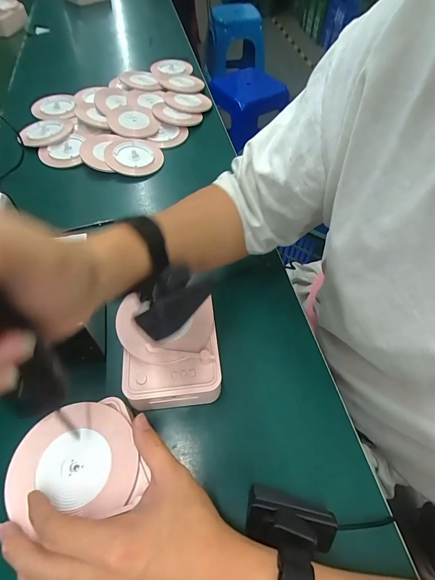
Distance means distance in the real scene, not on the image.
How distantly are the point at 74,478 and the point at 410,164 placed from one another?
0.34 metres

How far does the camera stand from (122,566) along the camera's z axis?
202 millimetres

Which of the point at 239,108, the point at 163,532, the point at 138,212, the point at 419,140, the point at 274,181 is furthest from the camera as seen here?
the point at 239,108

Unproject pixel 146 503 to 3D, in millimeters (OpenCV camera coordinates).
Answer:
(-52, 157, 234)

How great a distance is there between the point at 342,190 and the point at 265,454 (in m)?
0.26

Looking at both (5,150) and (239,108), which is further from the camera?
(239,108)

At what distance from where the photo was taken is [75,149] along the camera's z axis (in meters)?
0.58

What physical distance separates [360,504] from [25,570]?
0.907 feet

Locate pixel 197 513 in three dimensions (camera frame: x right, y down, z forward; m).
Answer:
(-0.015, 0.165, 0.234)

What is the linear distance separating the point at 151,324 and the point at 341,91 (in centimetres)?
21.3

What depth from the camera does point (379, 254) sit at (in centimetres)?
23.8

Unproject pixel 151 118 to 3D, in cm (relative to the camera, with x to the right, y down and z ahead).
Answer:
(-12.5, -32.7, 60.8)

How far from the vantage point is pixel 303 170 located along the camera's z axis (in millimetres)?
269

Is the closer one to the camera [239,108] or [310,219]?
[310,219]

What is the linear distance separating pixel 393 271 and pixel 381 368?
0.370ft

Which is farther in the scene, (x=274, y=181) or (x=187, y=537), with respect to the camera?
(x=274, y=181)

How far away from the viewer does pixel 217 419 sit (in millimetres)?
336

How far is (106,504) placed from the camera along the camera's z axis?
0.25 meters

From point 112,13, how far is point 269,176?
103.2 cm

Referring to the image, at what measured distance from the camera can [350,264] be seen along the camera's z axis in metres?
0.27

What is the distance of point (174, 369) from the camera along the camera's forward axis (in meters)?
0.32

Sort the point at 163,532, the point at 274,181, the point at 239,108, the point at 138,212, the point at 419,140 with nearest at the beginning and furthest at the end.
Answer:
the point at 419,140 < the point at 163,532 < the point at 274,181 < the point at 138,212 < the point at 239,108

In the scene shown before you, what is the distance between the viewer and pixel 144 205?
0.51 m
